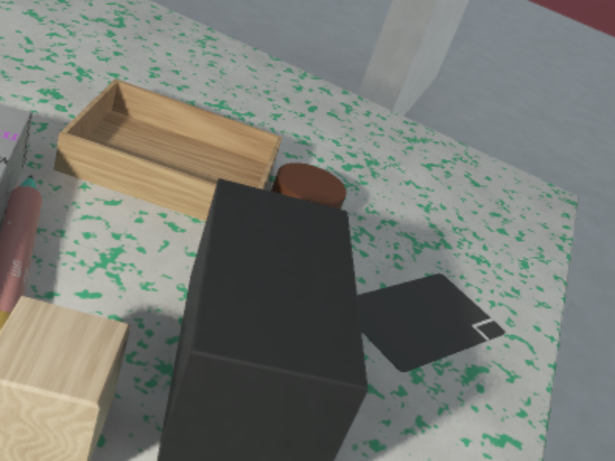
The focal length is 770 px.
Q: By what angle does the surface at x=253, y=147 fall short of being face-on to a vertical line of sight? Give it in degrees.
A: 90
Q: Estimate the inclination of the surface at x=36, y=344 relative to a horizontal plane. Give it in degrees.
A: 0
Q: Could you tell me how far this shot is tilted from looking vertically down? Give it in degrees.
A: 59
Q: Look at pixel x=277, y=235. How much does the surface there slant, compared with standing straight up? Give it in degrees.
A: 90
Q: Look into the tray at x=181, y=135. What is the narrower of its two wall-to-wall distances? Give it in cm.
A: 8.0
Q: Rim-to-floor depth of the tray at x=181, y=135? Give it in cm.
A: 2.0
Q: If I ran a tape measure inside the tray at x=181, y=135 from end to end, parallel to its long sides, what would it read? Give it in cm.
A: 10.4
